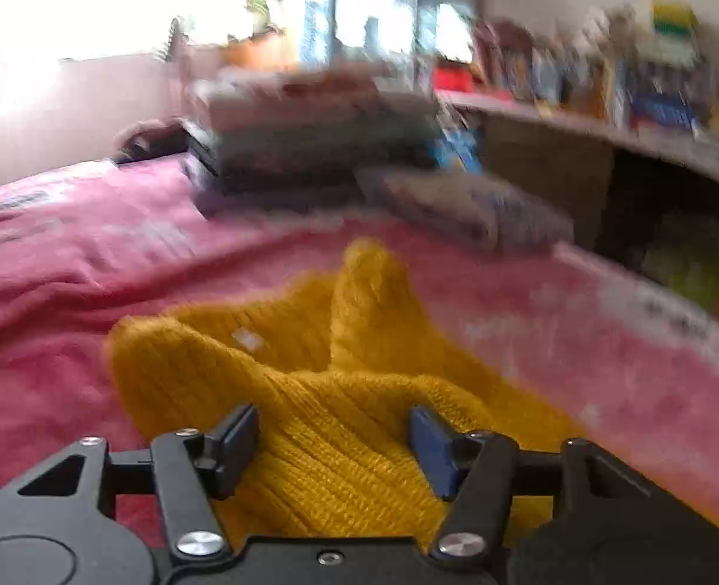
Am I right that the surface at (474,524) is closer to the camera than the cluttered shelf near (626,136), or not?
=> Yes.
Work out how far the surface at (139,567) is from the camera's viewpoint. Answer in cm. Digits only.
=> 4.9
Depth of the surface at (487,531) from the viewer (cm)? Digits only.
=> 6.3
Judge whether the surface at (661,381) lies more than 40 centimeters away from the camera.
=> No.
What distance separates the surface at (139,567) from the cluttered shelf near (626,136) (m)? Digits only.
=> 0.979
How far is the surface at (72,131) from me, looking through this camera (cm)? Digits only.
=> 248.3
